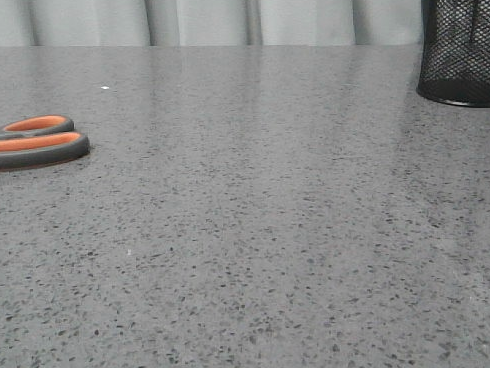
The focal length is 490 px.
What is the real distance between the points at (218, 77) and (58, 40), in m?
0.239
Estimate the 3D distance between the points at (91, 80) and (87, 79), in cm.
0.6
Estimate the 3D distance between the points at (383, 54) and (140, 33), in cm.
34.6
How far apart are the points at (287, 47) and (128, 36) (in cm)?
21.7
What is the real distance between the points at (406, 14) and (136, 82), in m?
0.393
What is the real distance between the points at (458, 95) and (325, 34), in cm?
27.4
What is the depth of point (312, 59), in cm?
68.0
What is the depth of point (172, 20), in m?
0.701
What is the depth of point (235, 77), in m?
0.698
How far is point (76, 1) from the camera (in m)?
0.693
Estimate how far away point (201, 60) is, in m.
0.683
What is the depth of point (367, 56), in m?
0.722
